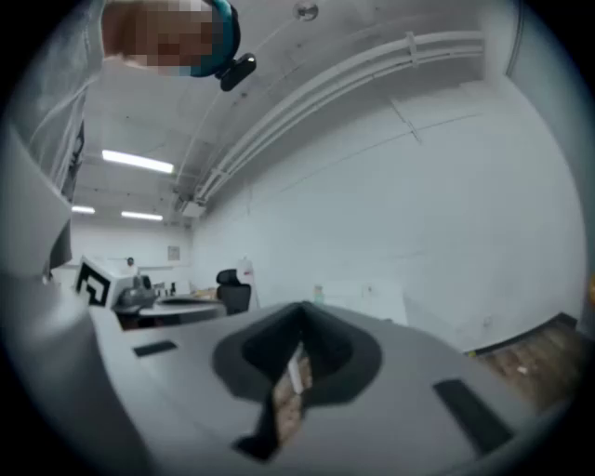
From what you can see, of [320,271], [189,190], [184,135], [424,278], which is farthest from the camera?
[189,190]

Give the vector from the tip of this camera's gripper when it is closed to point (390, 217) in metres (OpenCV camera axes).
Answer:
(0.771, -0.193, 0.960)

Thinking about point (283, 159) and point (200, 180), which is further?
point (200, 180)

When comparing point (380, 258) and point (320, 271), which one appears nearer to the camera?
point (380, 258)

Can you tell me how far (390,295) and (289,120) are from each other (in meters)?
2.62

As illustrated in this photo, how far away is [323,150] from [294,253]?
128.3cm

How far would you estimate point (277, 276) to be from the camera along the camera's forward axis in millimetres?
1818

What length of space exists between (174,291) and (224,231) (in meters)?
1.79

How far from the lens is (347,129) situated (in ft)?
4.37

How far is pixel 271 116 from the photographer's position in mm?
1280

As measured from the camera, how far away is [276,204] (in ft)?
6.29

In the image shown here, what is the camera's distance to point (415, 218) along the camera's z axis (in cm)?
94.0

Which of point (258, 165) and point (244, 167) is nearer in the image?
point (258, 165)

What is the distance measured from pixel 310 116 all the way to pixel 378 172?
1.35 metres

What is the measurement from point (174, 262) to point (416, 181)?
722.4cm

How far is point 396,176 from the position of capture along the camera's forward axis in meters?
1.03

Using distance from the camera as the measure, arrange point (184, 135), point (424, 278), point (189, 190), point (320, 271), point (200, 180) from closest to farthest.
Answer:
point (424, 278)
point (320, 271)
point (184, 135)
point (200, 180)
point (189, 190)

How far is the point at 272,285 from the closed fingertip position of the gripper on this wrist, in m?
1.91

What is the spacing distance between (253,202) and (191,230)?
495.0 cm

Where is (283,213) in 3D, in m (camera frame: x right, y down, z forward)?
(-0.219, -0.267, 1.829)

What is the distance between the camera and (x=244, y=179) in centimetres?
256.2

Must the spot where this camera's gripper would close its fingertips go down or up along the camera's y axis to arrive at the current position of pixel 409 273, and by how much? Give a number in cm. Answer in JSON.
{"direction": "down", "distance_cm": 27.0}

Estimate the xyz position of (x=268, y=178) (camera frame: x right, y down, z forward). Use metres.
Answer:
(-0.493, -0.871, 2.087)

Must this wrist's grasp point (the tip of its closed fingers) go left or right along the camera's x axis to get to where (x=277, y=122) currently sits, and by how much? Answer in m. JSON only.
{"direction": "left", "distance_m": 0.250}

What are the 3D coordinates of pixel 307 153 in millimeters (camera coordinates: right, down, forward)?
(97, -1018, 1650)

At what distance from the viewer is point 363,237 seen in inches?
47.25

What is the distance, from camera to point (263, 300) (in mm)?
1975
